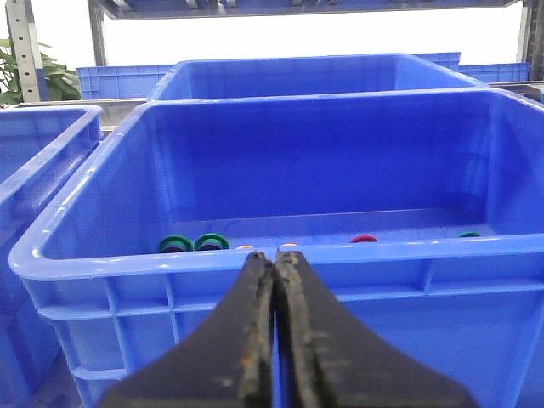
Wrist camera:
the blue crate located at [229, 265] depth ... 20 centimeters.
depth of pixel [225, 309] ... 8 centimeters.
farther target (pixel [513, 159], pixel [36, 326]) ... Pixel [513, 159].
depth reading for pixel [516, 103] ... 45 centimeters.
